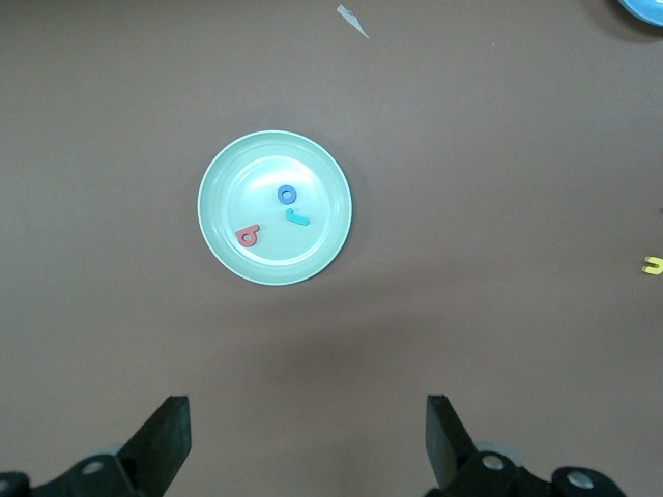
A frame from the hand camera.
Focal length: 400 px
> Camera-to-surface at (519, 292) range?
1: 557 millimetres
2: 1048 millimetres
1
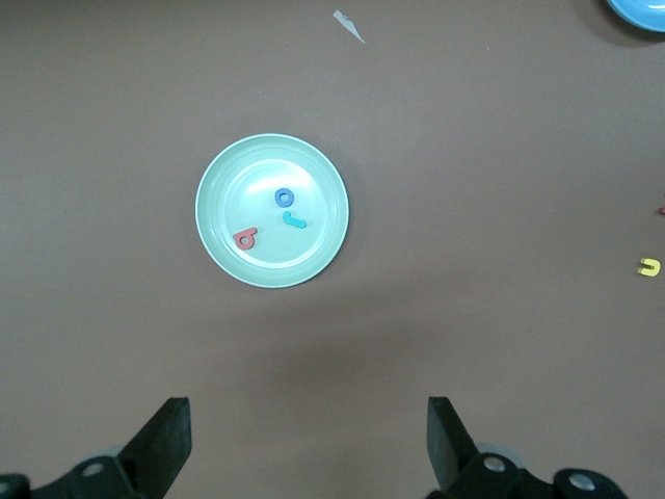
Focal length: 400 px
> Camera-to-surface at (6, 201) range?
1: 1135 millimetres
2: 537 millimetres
2
